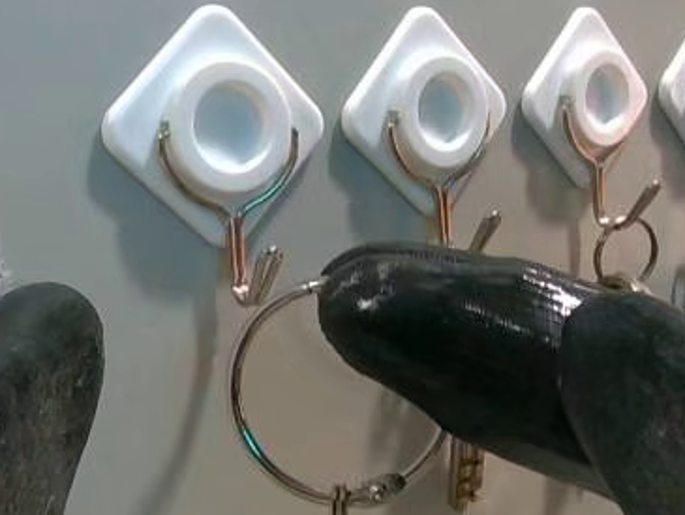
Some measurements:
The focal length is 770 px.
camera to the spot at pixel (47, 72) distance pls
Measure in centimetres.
15.5 centimetres or so.
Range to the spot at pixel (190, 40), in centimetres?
About 16.6 centimetres.
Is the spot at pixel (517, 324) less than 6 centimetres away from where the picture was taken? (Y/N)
N
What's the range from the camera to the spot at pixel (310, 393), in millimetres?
Depth: 194 millimetres.
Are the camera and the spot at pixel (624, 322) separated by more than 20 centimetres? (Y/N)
N
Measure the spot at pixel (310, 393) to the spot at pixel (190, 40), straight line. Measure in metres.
Straight line: 0.090 metres.
